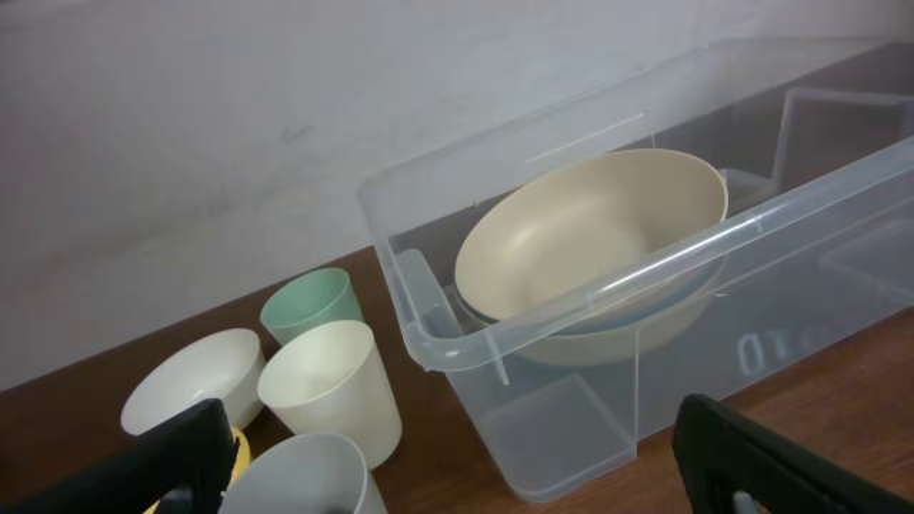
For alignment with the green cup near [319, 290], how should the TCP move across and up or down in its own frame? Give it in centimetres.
left by 12.1 cm; down by 13.1 cm

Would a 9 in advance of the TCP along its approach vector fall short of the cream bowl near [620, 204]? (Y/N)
Y

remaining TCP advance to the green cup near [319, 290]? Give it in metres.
0.279 m

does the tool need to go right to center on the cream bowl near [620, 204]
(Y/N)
Y

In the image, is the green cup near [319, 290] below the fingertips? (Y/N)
N

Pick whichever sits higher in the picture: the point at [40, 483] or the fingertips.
the fingertips

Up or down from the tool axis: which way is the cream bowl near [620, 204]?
down

